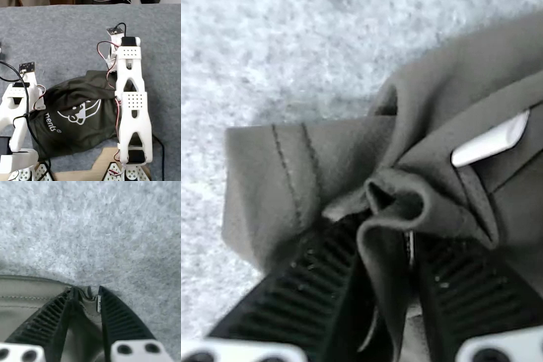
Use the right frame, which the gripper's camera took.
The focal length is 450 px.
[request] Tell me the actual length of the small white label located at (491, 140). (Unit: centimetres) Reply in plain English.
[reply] The longest measurement of the small white label located at (491, 140) is around 2.2 centimeters.
